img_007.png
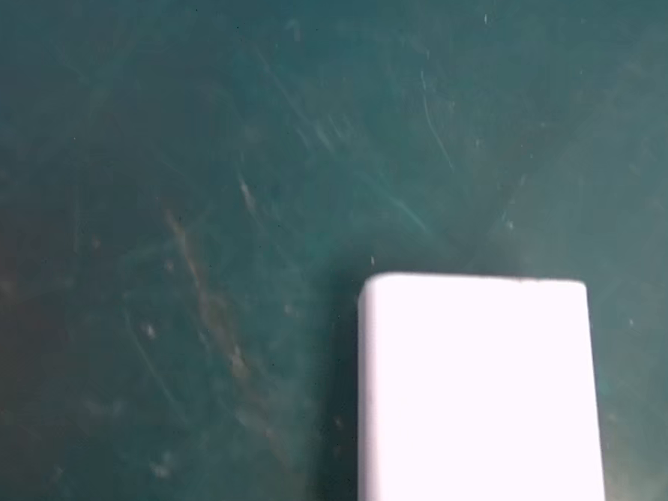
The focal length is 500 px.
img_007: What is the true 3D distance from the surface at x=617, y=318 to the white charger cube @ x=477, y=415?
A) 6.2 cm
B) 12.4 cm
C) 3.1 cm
A) 6.2 cm

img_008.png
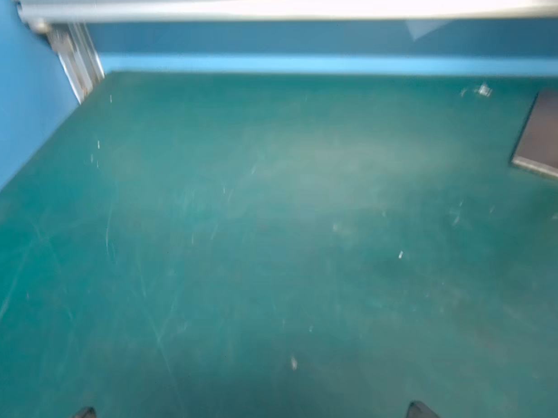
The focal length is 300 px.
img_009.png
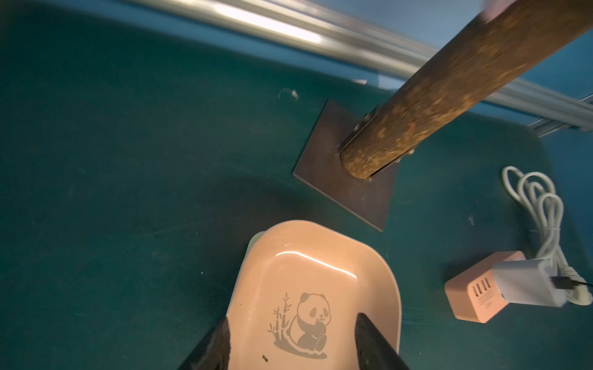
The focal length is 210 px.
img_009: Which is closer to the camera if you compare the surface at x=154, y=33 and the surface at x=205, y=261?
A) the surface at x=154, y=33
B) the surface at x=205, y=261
B) the surface at x=205, y=261

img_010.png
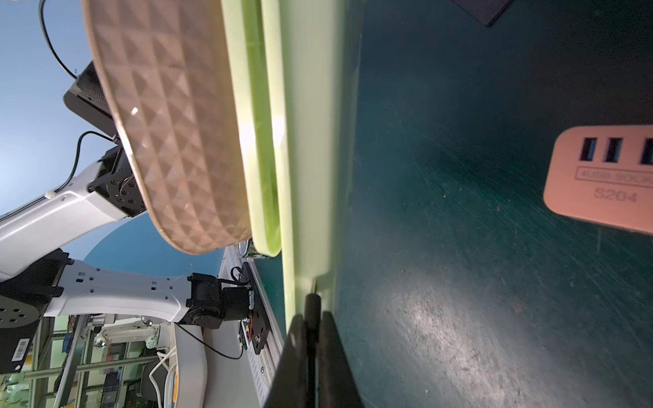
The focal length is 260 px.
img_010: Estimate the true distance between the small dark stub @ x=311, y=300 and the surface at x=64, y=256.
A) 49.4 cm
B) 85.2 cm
A) 49.4 cm

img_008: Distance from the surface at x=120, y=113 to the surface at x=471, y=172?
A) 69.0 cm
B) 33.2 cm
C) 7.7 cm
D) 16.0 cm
B) 33.2 cm

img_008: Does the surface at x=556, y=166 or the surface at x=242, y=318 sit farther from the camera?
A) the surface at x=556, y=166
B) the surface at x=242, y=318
A) the surface at x=556, y=166

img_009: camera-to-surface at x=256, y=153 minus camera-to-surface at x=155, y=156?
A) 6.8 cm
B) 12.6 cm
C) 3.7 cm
C) 3.7 cm

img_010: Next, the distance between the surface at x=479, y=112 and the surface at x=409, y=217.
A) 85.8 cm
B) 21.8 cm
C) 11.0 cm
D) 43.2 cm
C) 11.0 cm

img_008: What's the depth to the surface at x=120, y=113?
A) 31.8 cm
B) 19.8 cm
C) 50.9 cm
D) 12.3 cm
A) 31.8 cm

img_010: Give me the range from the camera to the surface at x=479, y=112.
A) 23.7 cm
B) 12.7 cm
A) 23.7 cm

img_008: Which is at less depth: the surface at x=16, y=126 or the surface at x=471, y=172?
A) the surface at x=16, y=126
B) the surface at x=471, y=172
B) the surface at x=471, y=172

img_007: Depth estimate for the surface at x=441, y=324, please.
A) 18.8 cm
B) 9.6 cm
B) 9.6 cm

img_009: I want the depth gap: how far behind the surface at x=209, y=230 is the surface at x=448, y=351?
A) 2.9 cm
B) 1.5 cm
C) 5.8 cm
C) 5.8 cm

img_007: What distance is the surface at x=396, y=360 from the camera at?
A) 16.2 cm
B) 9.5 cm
B) 9.5 cm

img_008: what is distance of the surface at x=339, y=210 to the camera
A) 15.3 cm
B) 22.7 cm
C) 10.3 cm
B) 22.7 cm

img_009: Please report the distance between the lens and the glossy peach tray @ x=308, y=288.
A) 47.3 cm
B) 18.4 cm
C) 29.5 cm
B) 18.4 cm

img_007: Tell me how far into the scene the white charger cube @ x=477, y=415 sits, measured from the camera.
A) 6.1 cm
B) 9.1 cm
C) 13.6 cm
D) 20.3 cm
B) 9.1 cm

